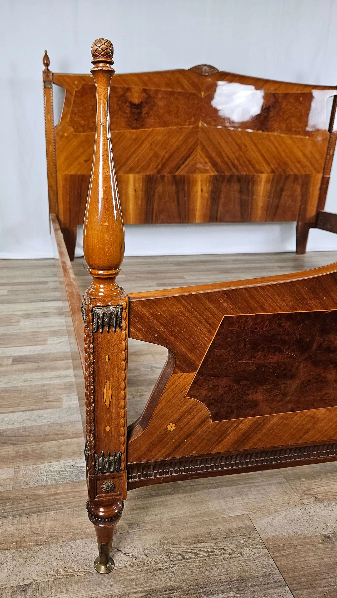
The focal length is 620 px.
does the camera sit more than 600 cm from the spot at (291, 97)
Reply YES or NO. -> NO
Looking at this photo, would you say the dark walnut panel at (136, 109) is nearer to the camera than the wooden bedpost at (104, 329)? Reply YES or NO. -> NO
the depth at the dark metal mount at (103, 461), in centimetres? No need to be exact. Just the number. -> 117
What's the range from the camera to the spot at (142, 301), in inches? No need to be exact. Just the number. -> 43
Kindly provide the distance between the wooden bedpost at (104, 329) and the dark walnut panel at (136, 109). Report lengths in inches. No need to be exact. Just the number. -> 85
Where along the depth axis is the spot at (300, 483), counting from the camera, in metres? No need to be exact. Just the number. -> 1.50
